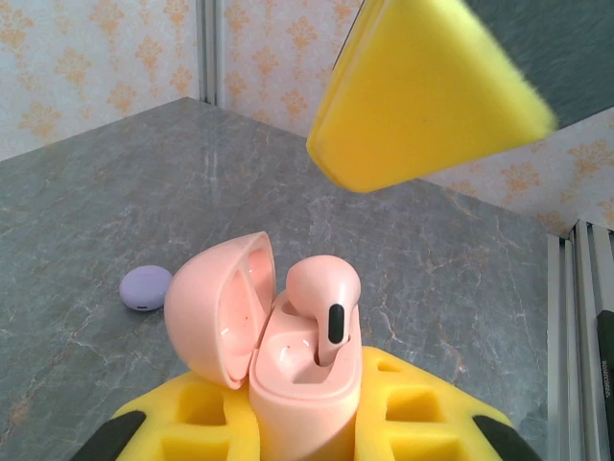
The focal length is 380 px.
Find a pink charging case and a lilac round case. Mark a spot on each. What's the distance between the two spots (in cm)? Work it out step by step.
Pink charging case: pixel (233, 333), depth: about 7.0 cm
Lilac round case: pixel (144, 287), depth: about 35.0 cm
Gap across the image: about 13.8 cm
Depth gap = 35.0 - 7.0 = 28.0 cm
Total distance = sqrt(gap across the image^2 + depth gap^2) = sqrt(13.8^2 + 28.0^2) = 31.2 cm
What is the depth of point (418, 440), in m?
0.06
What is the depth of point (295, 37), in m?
0.67
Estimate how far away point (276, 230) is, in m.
0.47
